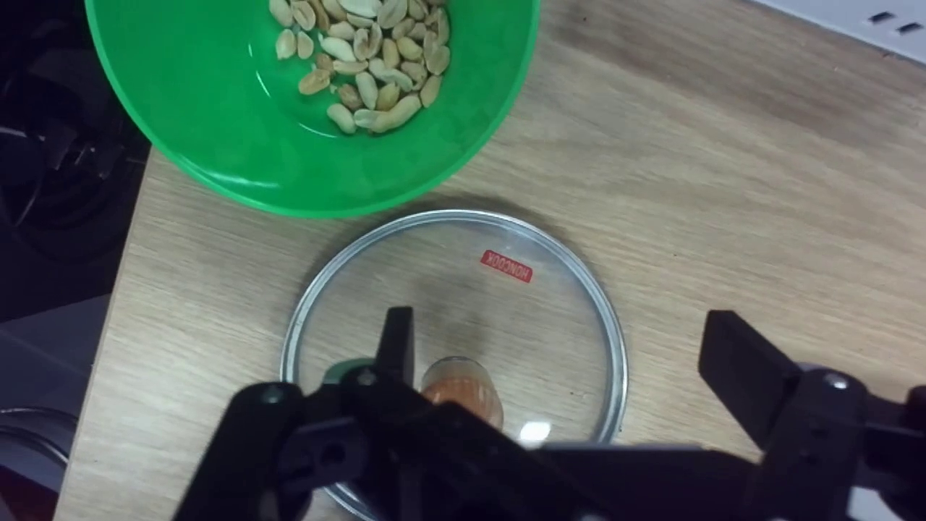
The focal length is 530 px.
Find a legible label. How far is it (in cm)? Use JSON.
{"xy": [496, 261], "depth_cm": 27.2}
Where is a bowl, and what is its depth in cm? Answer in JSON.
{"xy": [204, 84], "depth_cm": 21.5}
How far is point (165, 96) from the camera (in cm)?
19.7
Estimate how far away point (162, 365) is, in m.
0.267
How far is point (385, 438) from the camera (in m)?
0.099
